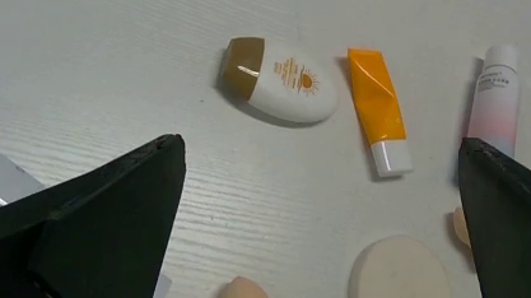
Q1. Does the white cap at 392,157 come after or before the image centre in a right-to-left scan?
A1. before

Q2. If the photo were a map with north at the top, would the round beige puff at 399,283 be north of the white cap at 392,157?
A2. no

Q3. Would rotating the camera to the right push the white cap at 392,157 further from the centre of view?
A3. no

